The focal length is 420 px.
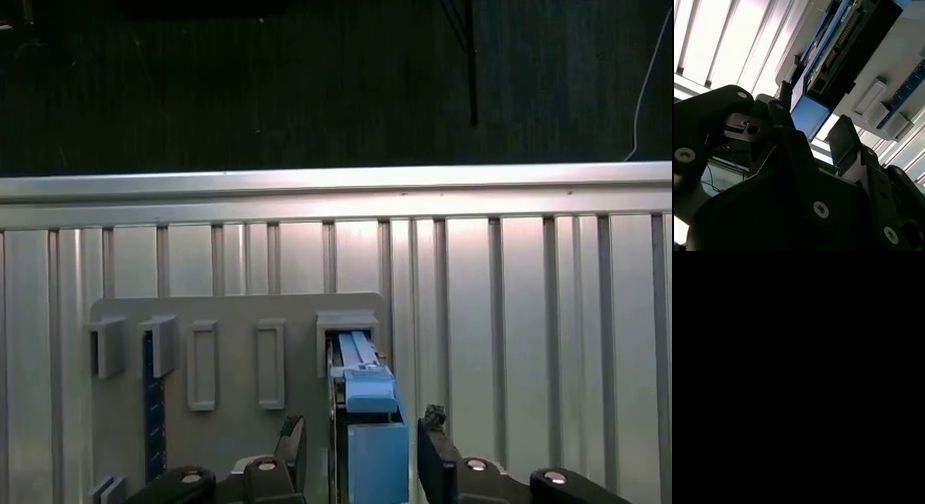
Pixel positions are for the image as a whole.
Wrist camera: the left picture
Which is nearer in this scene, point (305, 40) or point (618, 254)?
point (618, 254)

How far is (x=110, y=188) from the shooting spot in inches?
11.52

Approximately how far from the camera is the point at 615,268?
29.6 cm

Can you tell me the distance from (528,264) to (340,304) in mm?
138

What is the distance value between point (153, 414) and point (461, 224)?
245 millimetres

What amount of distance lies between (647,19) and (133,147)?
1463 mm

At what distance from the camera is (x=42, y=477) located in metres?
0.29

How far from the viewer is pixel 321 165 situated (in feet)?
3.64

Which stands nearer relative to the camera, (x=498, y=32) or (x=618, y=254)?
(x=618, y=254)

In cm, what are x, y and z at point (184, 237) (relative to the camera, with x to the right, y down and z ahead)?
(-10.8, -1.3, 29.4)

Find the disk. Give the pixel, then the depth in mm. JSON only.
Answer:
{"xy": [373, 414], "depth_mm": 140}

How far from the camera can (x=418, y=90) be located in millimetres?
1114

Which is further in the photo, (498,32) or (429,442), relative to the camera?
(498,32)

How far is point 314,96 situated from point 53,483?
40.04 inches

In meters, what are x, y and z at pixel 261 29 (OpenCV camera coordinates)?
(-0.202, -0.609, 1.107)

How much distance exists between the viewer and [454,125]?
111.6 centimetres

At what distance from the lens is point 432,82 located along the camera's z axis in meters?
1.12

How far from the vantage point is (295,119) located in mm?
1107
